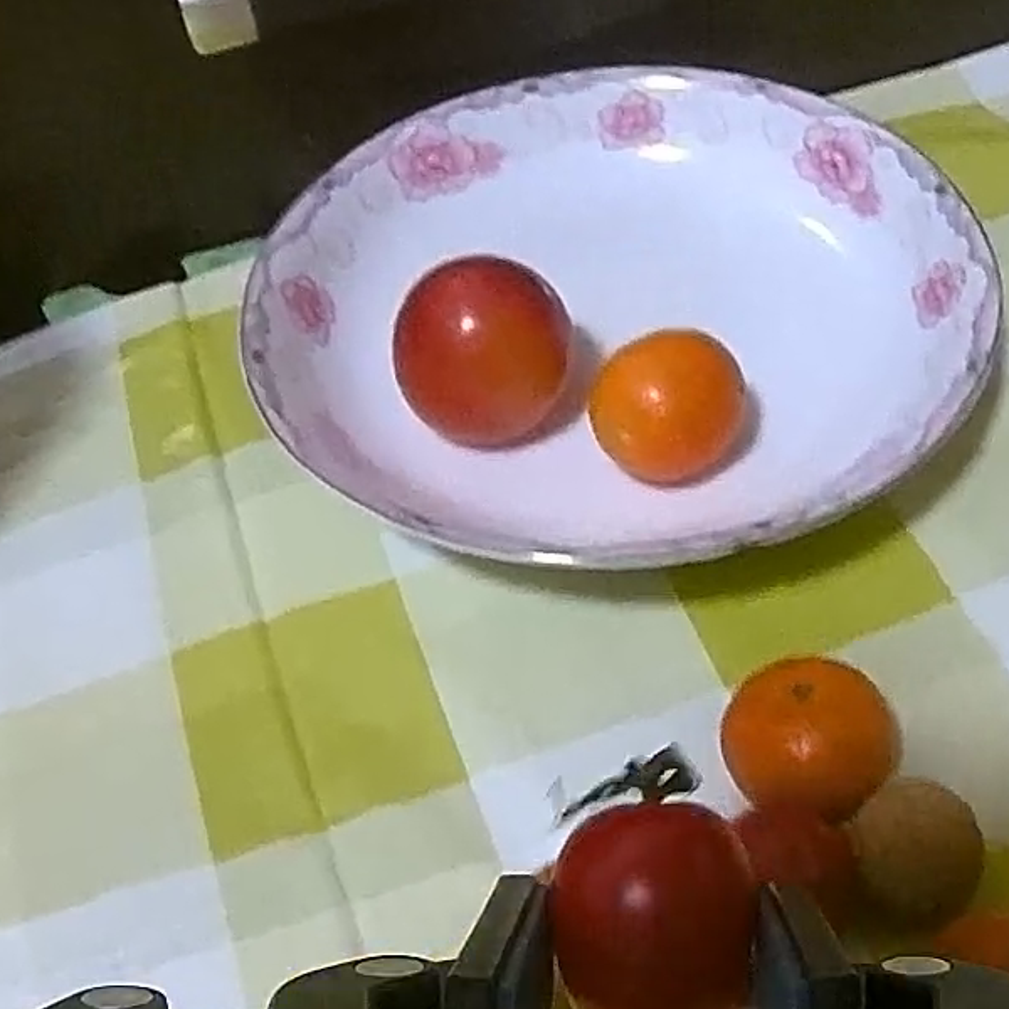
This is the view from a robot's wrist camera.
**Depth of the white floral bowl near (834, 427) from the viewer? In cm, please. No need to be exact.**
30 cm

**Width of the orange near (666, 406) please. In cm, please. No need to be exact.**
4 cm

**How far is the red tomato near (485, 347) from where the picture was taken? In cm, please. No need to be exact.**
28 cm

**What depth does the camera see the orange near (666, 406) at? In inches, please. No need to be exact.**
11 in

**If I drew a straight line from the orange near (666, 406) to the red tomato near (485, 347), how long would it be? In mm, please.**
43 mm

